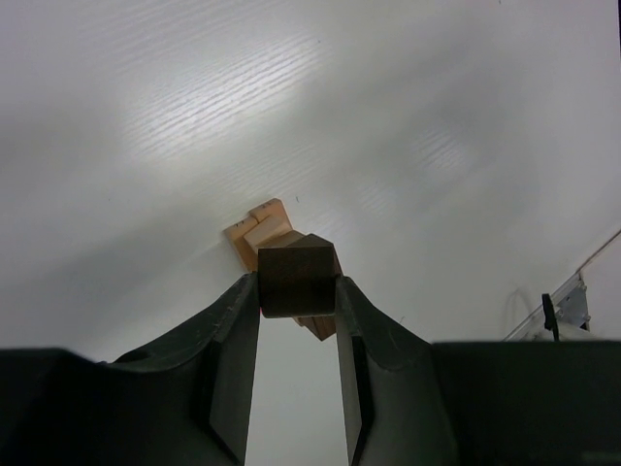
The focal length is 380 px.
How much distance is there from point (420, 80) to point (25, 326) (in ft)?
1.24

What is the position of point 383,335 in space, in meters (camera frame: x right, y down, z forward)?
(0.015, 0.022, 0.083)

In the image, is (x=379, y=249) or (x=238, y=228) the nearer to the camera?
(x=238, y=228)

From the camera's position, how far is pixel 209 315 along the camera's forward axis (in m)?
0.10

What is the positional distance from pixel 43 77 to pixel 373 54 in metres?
0.25

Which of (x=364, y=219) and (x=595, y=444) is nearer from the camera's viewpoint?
(x=595, y=444)

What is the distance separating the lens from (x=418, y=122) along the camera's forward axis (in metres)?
0.37

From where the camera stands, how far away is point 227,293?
0.12 metres

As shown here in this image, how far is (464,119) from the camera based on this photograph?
0.40 m

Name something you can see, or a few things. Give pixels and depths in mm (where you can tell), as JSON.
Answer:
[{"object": "dark brown block", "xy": [296, 277], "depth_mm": 147}, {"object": "black cable", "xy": [548, 313]}]

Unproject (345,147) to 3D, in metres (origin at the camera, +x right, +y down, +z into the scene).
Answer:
(0.028, -0.077, 0.339)

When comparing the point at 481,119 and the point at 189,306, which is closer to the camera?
the point at 189,306

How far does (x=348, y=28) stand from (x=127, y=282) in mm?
269

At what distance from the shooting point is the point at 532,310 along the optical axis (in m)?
0.53

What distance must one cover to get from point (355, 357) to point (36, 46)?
0.883 feet

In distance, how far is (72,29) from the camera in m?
0.23

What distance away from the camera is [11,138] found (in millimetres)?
232

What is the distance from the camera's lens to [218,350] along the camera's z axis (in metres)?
0.08
